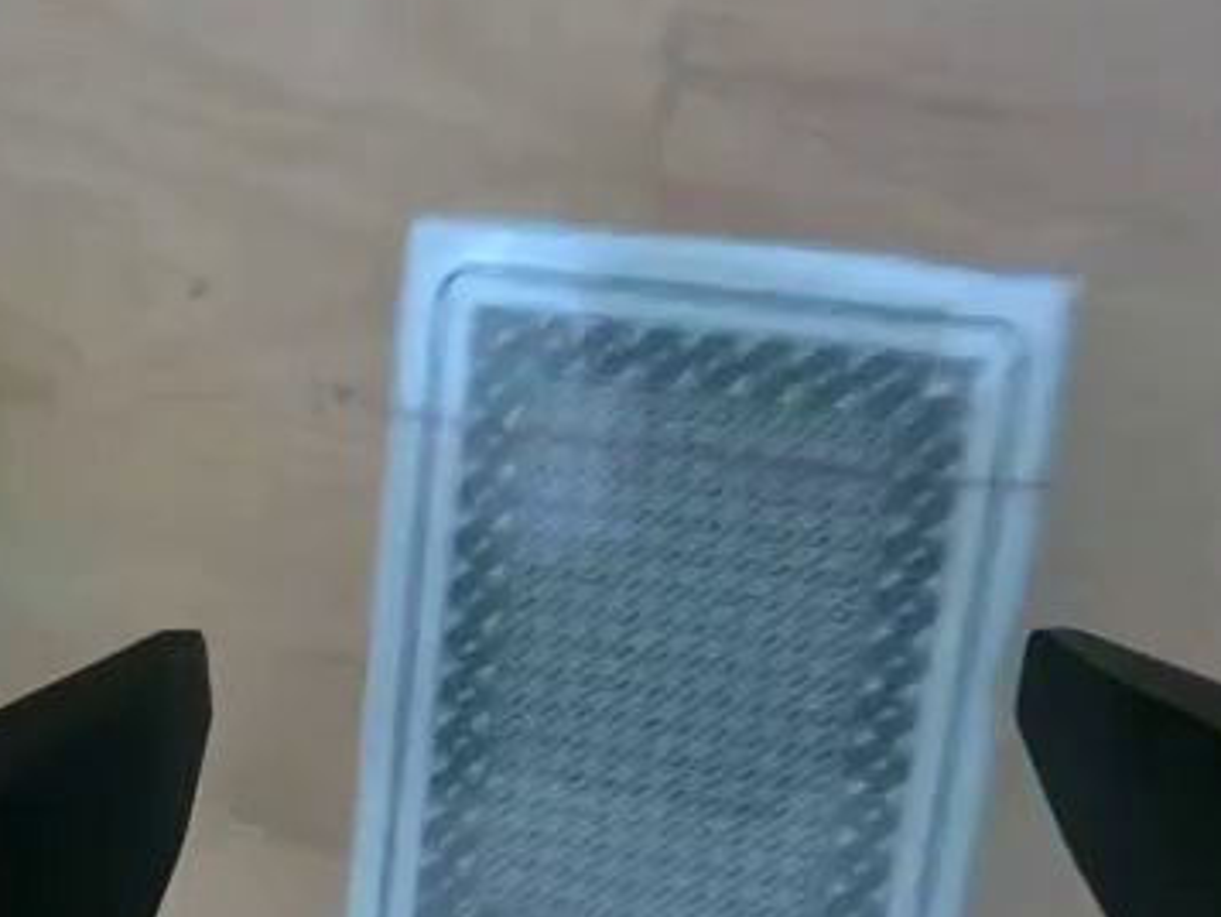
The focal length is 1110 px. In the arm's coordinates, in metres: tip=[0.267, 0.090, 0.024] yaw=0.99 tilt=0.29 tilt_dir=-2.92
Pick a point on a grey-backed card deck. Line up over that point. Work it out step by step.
Grey-backed card deck: pixel (702, 648)
Spot straight below the gripper: (626, 639)
Error right in the image ~ 0.009 m
Error up in the image ~ 0.000 m
Image right, in the arm's axes = (cos(yaw), sin(yaw)) = (cos(0.99), sin(0.99)) = (0.549, 0.836)
Image up, in the arm's axes = (-sin(yaw), cos(yaw)) = (-0.836, 0.549)
Move = error right * image right + error up * image up = 0.009 * (0.549, 0.836) + 0.000 * (-0.836, 0.549) = (0.005, 0.008) m
Goal = tip + move = (0.267, 0.090) + (0.005, 0.008) = (0.272, 0.098) m
Length of the move = sqrt(0.005**2 + 0.008**2) = 0.009 m
Lined up already (within 0.02 m)? 0.009 < 0.02, so yes
